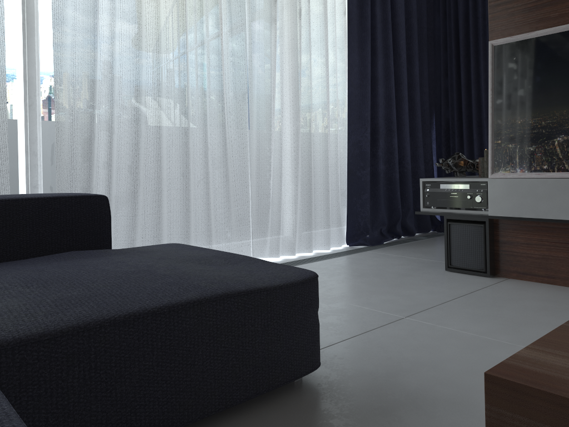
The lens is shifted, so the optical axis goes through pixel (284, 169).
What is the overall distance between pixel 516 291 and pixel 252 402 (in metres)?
1.52

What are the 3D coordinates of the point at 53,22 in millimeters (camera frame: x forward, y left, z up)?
(2232, 1053, 669)

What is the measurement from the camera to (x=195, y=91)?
276 cm

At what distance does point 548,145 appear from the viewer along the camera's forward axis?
90.1 inches

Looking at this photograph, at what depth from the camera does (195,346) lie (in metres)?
1.05

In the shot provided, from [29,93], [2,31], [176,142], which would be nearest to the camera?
[2,31]

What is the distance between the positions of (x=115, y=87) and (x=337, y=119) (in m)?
1.61

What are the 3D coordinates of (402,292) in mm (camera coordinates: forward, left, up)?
(2248, -541, -561)

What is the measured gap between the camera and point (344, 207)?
11.8ft

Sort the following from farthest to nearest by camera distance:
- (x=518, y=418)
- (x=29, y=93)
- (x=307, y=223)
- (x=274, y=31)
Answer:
1. (x=307, y=223)
2. (x=274, y=31)
3. (x=29, y=93)
4. (x=518, y=418)

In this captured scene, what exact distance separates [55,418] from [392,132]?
333 centimetres

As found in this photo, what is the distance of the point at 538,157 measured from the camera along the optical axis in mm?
2322

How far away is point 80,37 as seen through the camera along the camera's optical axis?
2.33m

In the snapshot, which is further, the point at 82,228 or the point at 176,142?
the point at 176,142

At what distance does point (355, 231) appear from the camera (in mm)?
3633

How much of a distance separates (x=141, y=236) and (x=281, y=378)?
1.51 m

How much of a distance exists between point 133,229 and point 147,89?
725mm

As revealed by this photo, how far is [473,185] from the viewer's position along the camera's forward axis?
2619 mm

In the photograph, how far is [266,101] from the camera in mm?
3055

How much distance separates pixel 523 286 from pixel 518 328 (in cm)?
68

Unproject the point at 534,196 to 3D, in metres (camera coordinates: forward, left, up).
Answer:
(2.32, -1.18, -0.13)

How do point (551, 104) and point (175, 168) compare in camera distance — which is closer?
point (551, 104)

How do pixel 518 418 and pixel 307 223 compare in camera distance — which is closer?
pixel 518 418
